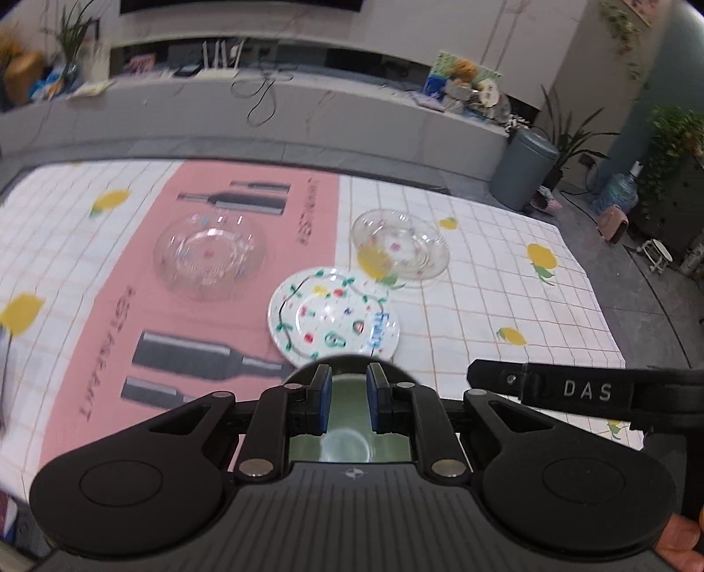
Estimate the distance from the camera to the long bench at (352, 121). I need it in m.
I'd estimate 1.40 m.
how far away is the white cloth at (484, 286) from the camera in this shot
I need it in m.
That's 0.48 m.
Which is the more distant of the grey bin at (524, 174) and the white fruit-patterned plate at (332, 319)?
The grey bin is further away.
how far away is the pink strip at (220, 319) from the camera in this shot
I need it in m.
Somewhere near 0.34 m.
